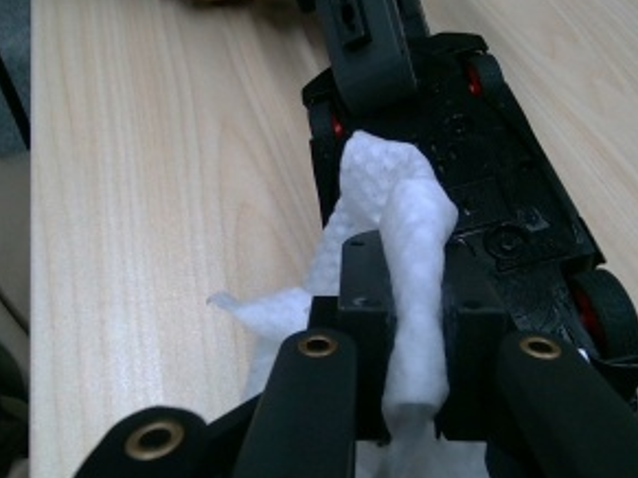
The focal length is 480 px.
In this image, the depth of point (139, 104) is roughly 19.3 cm.
The camera's distance to point (275, 66) comes out to 21.2 cm.
As the crow flies, the white wipe at (404, 224) to point (139, 104) is 14.6 cm.
The white wipe at (404, 224) and point (191, 472) differ in depth, and the closer of them is point (191, 472).
Along the optical axis, point (47, 25) is offset behind point (290, 312) by 10.4 cm.
In the real scene, point (290, 312) and point (191, 472) are separated by 6.1 cm, point to point.
Point (165, 84) sits 20.1 cm from the camera.
